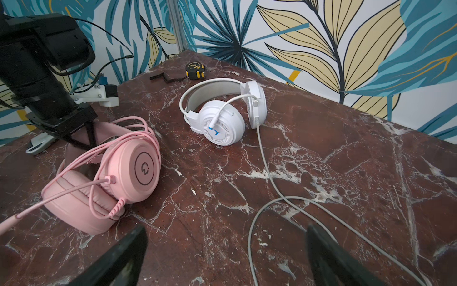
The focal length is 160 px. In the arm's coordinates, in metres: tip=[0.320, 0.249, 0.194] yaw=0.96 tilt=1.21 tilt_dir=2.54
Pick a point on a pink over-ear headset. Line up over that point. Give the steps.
Pink over-ear headset: at (86, 203)
Where the gripper would land: (227, 270)
Gap right in the picture ≈ -0.186 m
Gap up in the picture ≈ 0.062 m
Picture right, in the arm's axes = (cos(yaw), sin(yaw)) = (cos(0.96), sin(0.96)) = (0.574, 0.819)
Picture up, in the arm's axes = (-sin(yaw), cos(yaw)) = (-0.819, 0.574)
Move = gap right × picture right + gap up × picture up = -0.186 × (0.574, 0.819) + 0.062 × (-0.819, 0.574) = (-0.158, -0.117) m
Target = tip + move = (0.320, 0.249) + (-0.158, -0.117) = (0.162, 0.132) m
Distance to move = √((-0.158)² + (-0.117)²) = 0.197 m
Already lined up (within 0.02 m)? 0.197 ≥ 0.02, so no
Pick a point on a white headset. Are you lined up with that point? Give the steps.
White headset: at (218, 121)
Where the gripper would land: (227, 270)
Gap right in the picture ≈ -0.012 m
Gap up in the picture ≈ 0.200 m
Picture right, in the arm's axes = (cos(yaw), sin(yaw)) = (cos(0.96), sin(0.96)) = (0.574, 0.819)
Picture up, in the arm's axes = (-sin(yaw), cos(yaw)) = (-0.819, 0.574)
Move = gap right × picture right + gap up × picture up = -0.012 × (0.574, 0.819) + 0.200 × (-0.819, 0.574) = (-0.171, 0.105) m
Target = tip + move = (0.320, 0.249) + (-0.171, 0.105) = (0.149, 0.354) m
Distance to move = √((-0.171)² + 0.105²) = 0.201 m
Lined up (within 0.02 m)? 0.201 ≥ 0.02, so no
